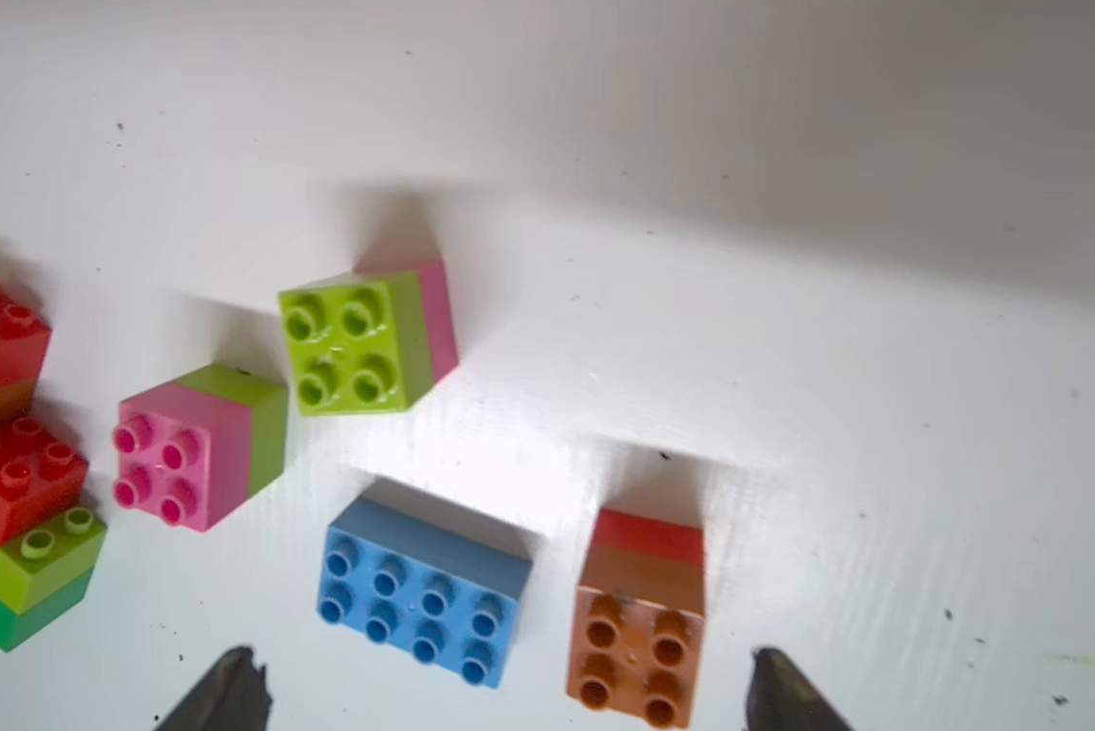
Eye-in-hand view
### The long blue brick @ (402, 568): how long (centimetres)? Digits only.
6.1

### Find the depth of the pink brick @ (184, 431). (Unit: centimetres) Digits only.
18.5

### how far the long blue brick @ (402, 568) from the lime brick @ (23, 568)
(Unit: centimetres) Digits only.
14.0

